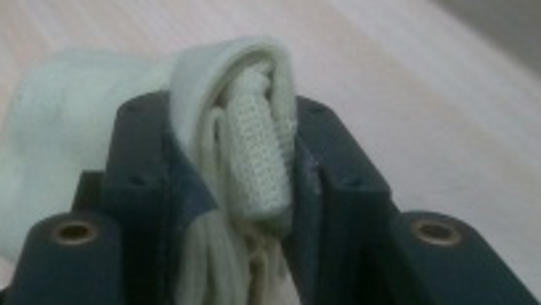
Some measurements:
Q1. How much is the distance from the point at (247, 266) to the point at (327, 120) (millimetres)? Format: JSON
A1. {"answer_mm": 26}

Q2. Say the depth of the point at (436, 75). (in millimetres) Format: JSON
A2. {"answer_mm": 177}

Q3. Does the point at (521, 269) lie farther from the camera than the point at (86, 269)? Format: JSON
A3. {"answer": true}

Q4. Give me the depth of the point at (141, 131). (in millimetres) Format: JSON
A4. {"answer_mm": 84}

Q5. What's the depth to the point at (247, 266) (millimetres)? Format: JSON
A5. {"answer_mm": 93}

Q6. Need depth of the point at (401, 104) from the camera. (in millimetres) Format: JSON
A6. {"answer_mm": 174}

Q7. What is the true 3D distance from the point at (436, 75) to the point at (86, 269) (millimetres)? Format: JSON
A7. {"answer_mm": 140}

